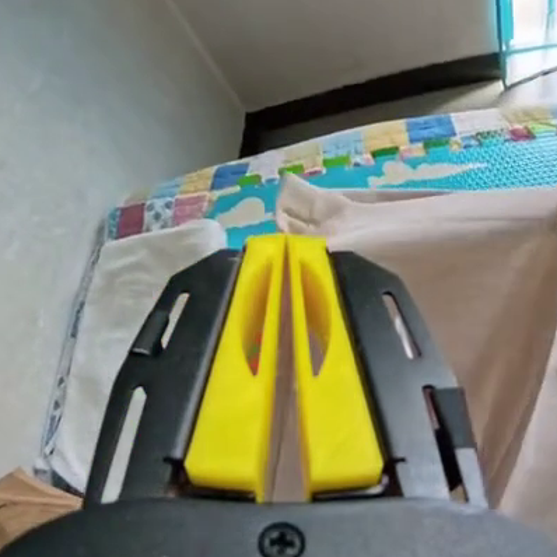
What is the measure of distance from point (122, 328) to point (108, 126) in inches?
22.09

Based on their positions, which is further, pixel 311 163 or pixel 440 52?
pixel 440 52

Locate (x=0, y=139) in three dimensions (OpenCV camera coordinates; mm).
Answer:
(-584, -272, 671)

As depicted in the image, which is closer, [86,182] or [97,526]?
[97,526]

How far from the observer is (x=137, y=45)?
101.6cm

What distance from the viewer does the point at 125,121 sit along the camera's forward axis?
3.290 ft

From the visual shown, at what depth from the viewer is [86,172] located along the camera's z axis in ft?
2.922

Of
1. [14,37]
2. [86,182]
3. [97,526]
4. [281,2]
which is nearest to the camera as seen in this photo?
[97,526]

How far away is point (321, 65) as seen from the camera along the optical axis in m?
1.621

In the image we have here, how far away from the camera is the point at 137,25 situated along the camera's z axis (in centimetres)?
100.7

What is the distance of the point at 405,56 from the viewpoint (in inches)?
60.89

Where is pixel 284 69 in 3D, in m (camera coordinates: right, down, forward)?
(0.024, -0.949, 1.634)

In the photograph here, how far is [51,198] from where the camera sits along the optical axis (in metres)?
0.803

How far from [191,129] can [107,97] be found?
15.67 inches

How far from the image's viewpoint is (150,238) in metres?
0.725

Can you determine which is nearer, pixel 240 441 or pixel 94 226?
pixel 240 441

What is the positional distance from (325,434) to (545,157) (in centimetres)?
65.5

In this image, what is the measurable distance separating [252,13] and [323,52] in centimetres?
38.8

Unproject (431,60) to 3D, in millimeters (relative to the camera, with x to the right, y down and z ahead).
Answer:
(714, -997, 1562)

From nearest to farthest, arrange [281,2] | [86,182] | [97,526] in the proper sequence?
1. [97,526]
2. [86,182]
3. [281,2]

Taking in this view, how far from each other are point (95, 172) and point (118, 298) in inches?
14.81

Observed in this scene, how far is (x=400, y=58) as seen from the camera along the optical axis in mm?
1554

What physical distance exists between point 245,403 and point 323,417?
0.015 m
